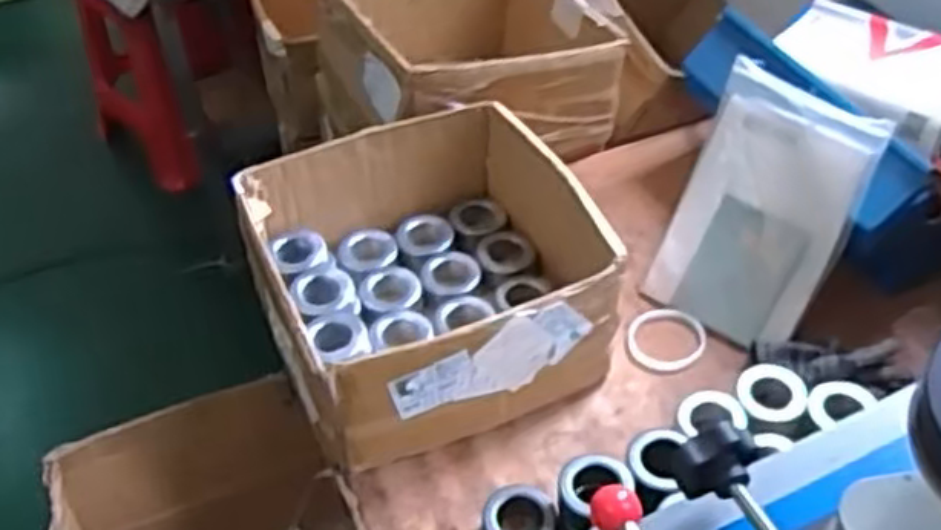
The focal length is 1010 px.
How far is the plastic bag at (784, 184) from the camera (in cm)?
111.3
